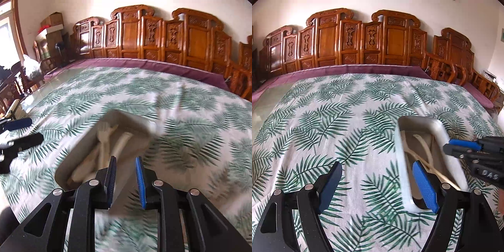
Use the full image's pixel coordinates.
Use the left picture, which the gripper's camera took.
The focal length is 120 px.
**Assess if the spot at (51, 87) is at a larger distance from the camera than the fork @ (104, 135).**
Yes.

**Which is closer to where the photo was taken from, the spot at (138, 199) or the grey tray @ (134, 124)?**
spot at (138, 199)

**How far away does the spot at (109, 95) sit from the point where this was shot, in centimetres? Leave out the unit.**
43.6

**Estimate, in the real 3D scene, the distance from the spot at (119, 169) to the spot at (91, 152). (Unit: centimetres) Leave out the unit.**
7.9

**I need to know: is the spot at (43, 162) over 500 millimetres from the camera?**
No.

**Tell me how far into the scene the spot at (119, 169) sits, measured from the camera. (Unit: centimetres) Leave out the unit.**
23.5

